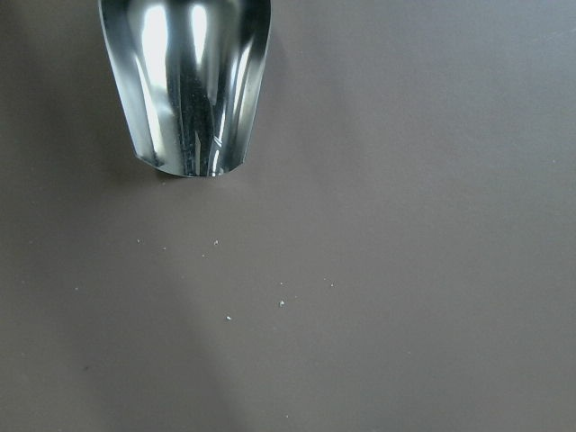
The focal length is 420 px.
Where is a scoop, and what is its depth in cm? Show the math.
Position in the image: (189, 58)
Opposite edges: (118, 88), (259, 88)
Apparent span = 259 - 118 = 141 px
Real span ≈ 8.3 cm
Depth = focal length × real span / apparent span = 420 × 8.3 / 141 = 24.7 cm
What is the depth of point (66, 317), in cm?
28.9
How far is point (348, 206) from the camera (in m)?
0.292
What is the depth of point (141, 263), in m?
0.288
